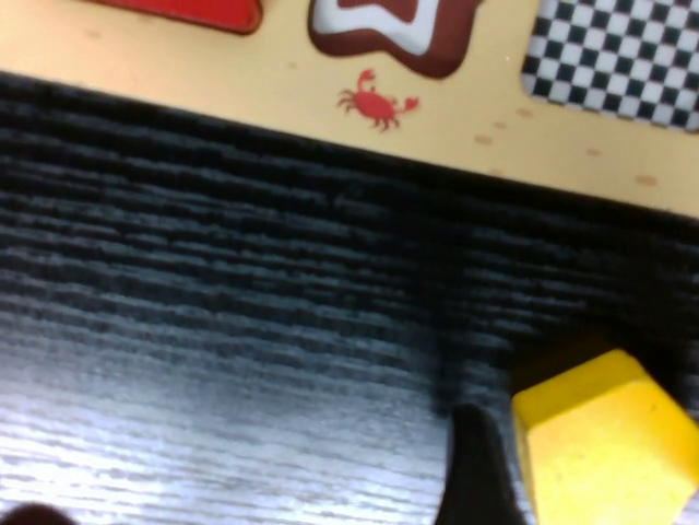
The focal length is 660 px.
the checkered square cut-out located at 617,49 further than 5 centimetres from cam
yes
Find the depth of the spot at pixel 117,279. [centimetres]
12.1
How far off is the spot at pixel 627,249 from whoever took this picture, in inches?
4.7
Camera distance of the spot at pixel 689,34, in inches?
4.0
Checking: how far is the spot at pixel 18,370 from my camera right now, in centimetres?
12.7
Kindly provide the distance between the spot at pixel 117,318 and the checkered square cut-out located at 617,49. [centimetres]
9.7
